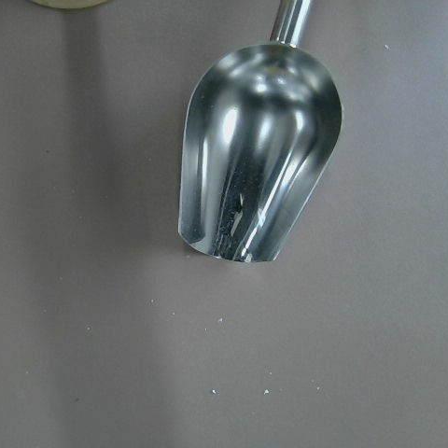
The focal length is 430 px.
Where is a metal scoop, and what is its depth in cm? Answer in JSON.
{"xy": [264, 117], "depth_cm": 28.6}
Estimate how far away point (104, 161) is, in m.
0.324
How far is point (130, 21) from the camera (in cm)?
31.6
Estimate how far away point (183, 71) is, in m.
0.316
